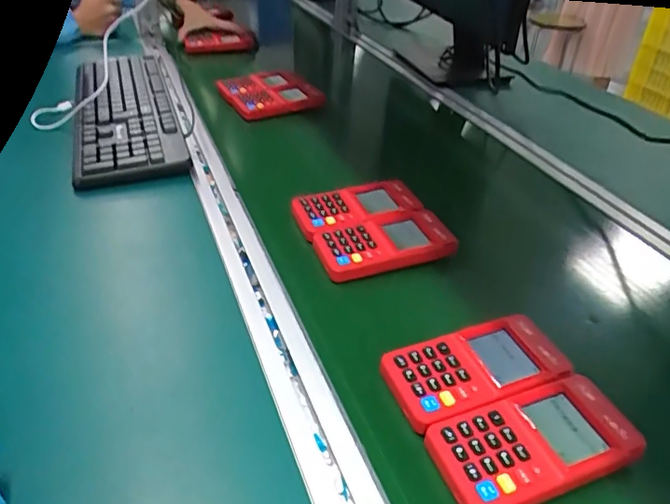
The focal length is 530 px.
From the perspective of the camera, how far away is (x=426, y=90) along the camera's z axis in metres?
1.03

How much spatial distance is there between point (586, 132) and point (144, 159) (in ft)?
1.95

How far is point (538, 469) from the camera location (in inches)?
13.27

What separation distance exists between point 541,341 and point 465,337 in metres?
0.06

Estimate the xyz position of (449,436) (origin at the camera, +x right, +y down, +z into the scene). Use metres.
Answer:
(0.078, 0.125, 0.359)

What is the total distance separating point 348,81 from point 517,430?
56.99 inches

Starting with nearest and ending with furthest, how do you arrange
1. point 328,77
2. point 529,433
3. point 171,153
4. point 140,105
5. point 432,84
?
point 529,433, point 171,153, point 140,105, point 432,84, point 328,77

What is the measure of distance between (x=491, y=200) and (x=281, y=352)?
0.61 meters

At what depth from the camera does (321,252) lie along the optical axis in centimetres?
54.5

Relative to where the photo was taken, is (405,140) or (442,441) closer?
(442,441)

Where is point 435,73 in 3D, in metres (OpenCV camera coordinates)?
(0.186, -0.331, 0.986)

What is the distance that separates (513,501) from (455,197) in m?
0.84

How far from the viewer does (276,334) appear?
1.522ft

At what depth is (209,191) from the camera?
65.5 cm

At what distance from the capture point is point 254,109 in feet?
2.81

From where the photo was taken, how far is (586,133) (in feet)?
2.44

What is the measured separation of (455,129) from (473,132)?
69 mm

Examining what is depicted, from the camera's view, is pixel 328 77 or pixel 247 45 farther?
pixel 328 77

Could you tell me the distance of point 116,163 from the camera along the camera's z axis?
25.80 inches

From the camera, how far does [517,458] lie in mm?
344

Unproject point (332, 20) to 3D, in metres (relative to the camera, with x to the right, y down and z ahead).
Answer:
(-0.006, -0.611, 1.407)

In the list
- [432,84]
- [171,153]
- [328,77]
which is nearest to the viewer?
[171,153]

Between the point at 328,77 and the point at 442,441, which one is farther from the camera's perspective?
the point at 328,77
